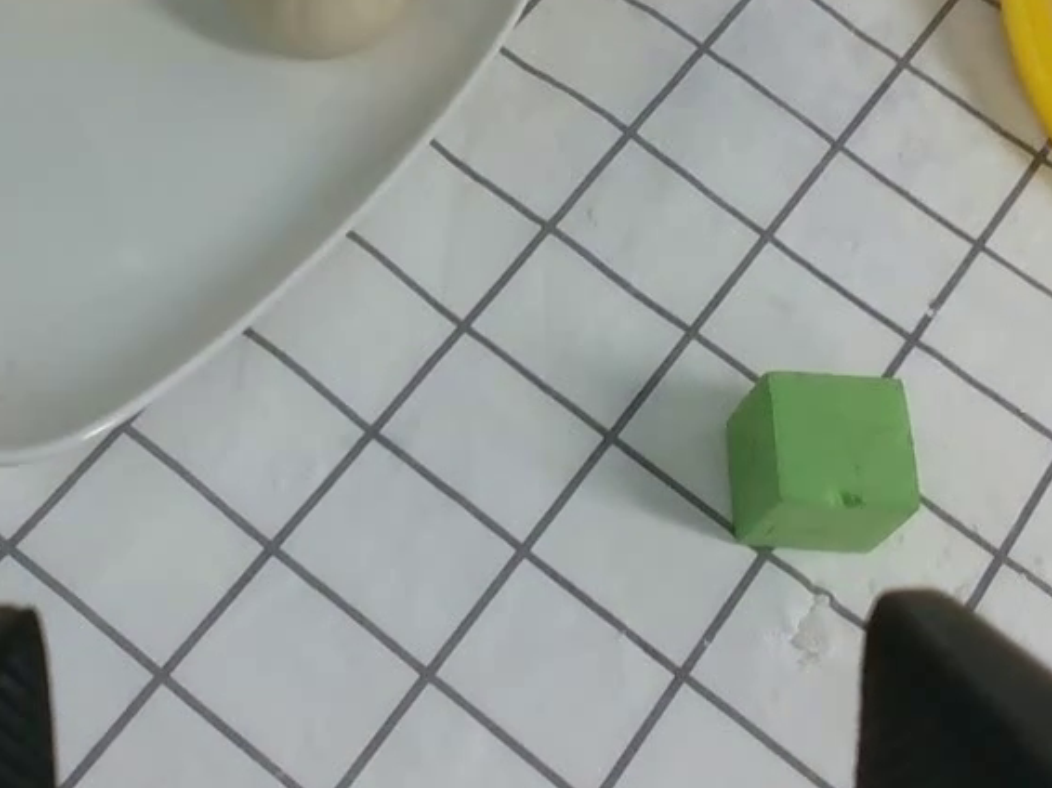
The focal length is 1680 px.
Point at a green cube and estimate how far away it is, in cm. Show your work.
Pixel: (820, 445)
Edge pixels: (729, 461), (913, 461)
Size in the image = 913 - 729 = 184 px
Actual size ~ 4.3 cm
Distance from the camera = focal length * actual size / size in the image = 1680 * 4.3 / 184 = 39.3 cm
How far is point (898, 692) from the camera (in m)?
0.107
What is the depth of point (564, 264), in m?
0.447
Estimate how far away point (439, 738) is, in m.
0.386
